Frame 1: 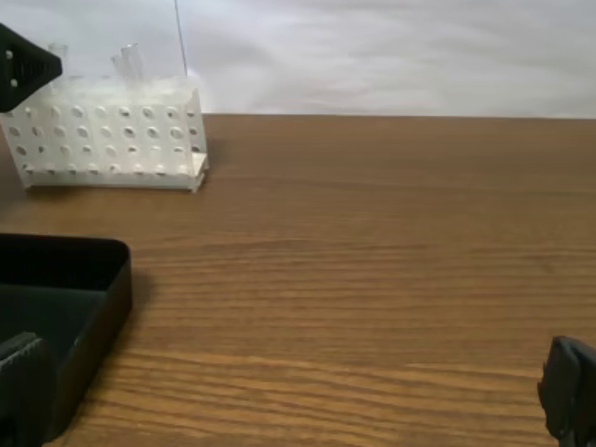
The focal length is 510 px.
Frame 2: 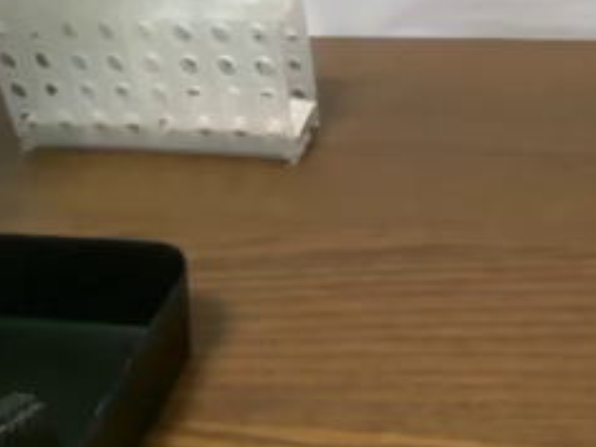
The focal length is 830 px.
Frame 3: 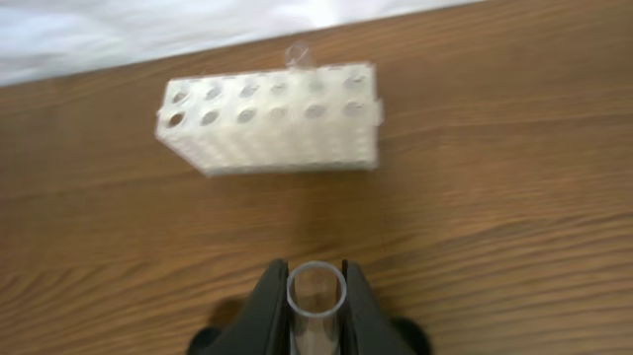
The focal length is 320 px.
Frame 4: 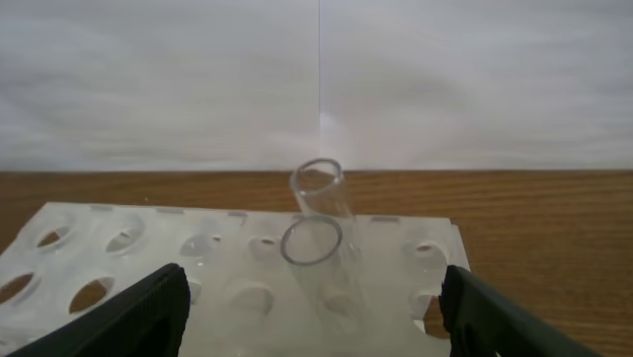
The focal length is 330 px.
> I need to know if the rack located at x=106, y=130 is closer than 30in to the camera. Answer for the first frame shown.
yes
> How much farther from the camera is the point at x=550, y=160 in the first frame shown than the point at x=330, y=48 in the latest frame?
11.3in
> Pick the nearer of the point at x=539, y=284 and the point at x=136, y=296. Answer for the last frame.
the point at x=136, y=296
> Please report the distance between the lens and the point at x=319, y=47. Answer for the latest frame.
9.1in
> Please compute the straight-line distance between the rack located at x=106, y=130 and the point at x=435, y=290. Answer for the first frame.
12.5in
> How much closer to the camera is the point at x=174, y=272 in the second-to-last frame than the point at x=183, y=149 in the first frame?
5.7in
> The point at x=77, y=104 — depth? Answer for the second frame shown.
20.3in
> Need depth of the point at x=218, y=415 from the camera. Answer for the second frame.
13.4in
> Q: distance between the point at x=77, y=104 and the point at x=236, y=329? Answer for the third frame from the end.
8.1in
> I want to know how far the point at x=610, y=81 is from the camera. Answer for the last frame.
9.5in
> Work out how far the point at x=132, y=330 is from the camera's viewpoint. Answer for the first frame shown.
13.3in
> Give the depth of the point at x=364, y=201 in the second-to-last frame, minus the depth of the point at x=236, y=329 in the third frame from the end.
-2.6in
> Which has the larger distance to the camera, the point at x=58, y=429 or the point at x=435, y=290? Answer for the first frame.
the point at x=435, y=290
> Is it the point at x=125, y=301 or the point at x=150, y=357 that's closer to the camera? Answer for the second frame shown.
the point at x=150, y=357
